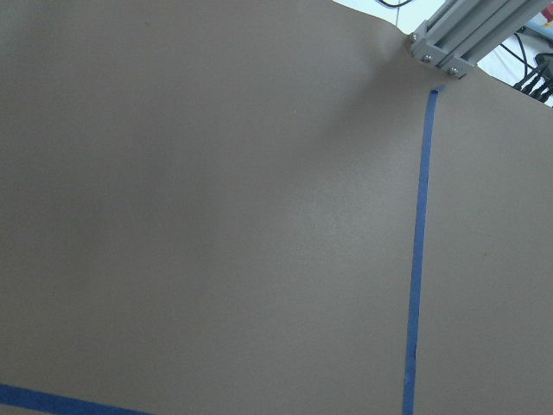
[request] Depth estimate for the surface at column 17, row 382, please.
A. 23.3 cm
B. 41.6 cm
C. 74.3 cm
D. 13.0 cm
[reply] A. 23.3 cm
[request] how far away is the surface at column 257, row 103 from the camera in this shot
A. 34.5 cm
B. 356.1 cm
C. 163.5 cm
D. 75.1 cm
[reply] A. 34.5 cm
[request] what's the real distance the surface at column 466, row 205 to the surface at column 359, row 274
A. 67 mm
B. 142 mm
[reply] B. 142 mm
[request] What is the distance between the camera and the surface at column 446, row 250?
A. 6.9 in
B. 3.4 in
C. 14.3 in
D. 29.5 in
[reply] C. 14.3 in
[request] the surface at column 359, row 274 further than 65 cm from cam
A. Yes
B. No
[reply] B. No
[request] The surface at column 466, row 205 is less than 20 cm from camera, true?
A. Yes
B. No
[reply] B. No
